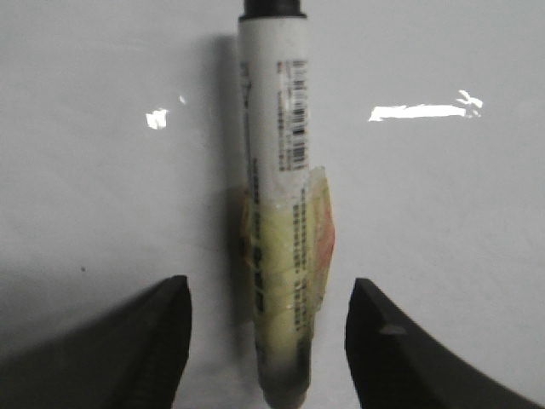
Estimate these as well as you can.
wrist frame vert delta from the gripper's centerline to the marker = 3.5 cm up.
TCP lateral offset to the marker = 0.4 cm right.
